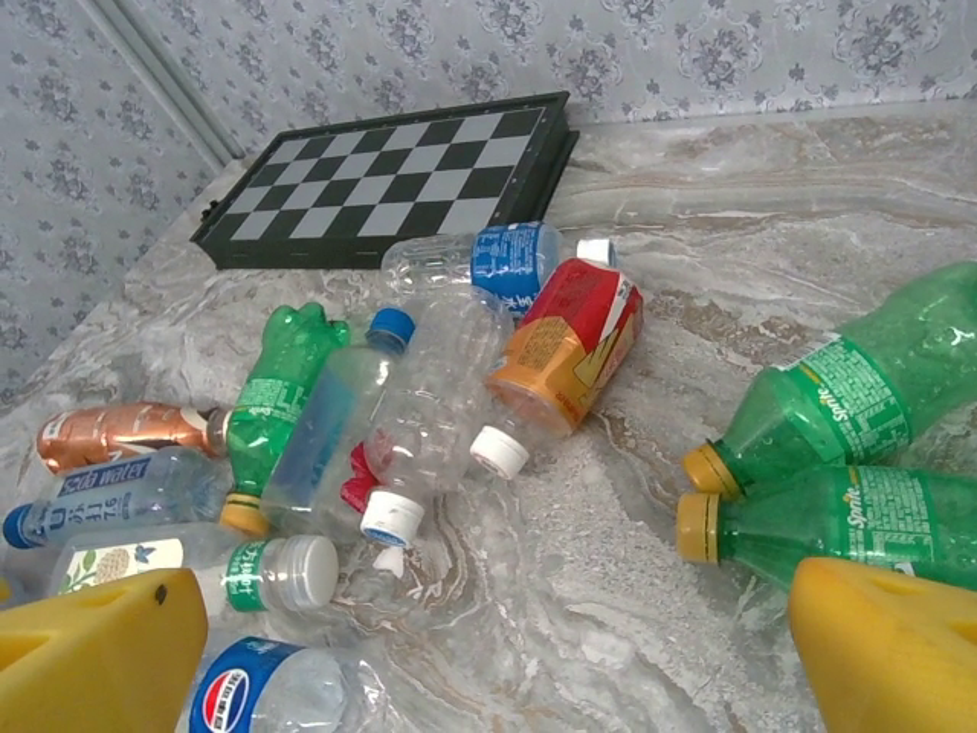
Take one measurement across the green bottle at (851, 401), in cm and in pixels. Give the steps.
True size ~ 5.4 cm
Endpoints: (820, 348), (884, 456)
Size in pixels = sqrt((884 - 820)**2 + (456 - 348)**2) = 126 px
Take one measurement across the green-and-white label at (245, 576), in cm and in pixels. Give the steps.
True size ~ 3.6 cm
Endpoints: (244, 611), (247, 543)
Size in pixels = sqrt((247 - 244)**2 + (611 - 543)**2) = 68 px
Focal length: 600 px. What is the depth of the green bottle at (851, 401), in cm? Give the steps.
Distance from the camera = focal length * true size / size in pixels = 600 * 5.4 / 126 = 25.7 cm
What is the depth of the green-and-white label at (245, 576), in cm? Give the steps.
Distance from the camera = focal length * true size / size in pixels = 600 * 3.6 / 68 = 31.8 cm
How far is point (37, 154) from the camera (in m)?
0.657
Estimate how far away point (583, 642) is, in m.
0.285
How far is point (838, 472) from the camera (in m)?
0.238
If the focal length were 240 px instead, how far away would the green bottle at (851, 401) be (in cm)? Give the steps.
Distance from the camera = focal length * true size / size in pixels = 240 * 5.4 / 126 = 10.3 cm
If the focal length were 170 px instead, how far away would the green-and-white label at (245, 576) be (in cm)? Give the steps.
Distance from the camera = focal length * true size / size in pixels = 170 * 3.6 / 68 = 9.0 cm
